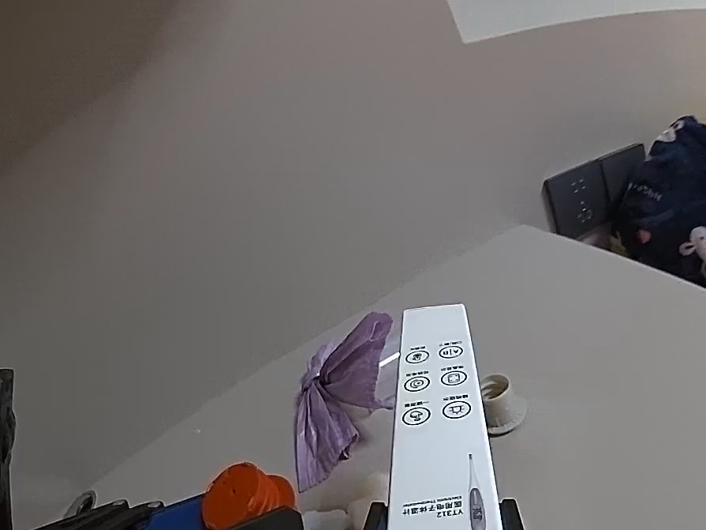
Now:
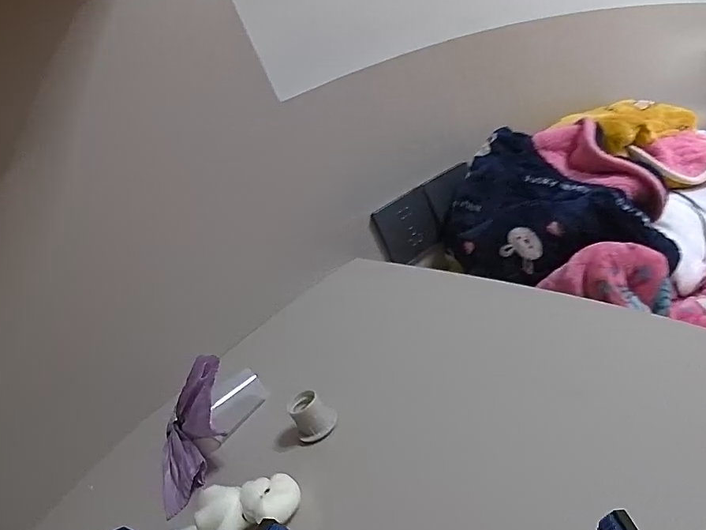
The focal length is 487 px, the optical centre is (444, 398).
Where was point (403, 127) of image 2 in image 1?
[586, 95]
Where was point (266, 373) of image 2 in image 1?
hidden
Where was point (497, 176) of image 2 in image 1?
[681, 167]
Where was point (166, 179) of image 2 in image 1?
[330, 105]
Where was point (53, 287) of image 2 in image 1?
[182, 206]
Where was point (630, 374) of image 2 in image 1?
out of view
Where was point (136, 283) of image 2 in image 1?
[282, 214]
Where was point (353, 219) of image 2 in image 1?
[526, 182]
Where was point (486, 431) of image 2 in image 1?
[704, 463]
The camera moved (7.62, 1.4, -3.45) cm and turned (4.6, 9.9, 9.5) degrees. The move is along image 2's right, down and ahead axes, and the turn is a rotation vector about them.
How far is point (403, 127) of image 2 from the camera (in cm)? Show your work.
In image 1: (586, 95)
Lens distortion: too large to triangulate
Estimated depth ~ 55.3 cm
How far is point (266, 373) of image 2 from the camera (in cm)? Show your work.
In image 1: hidden, so can't triangulate
Estimated depth ~ 43.4 cm
